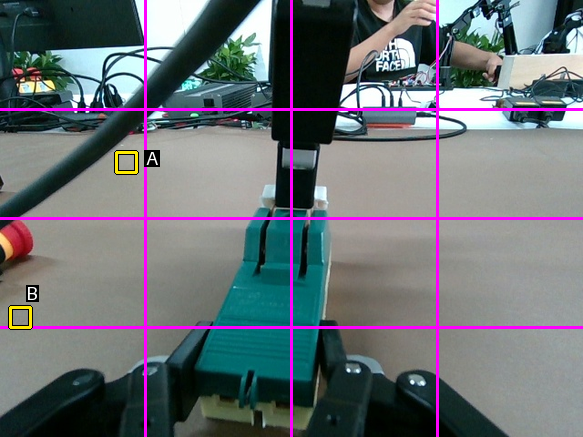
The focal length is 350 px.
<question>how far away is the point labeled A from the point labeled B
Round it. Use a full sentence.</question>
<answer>The real-world distance between the point labeled B and the point labeled A is approximately 0.31 m.</answer>
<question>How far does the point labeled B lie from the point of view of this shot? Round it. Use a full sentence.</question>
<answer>Relative to the camera, the point labeled B sits at a depth of 0.20 m.</answer>
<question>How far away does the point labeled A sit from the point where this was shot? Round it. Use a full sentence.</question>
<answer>The point labeled A lies at roughly 0.47 m from the camera.</answer>
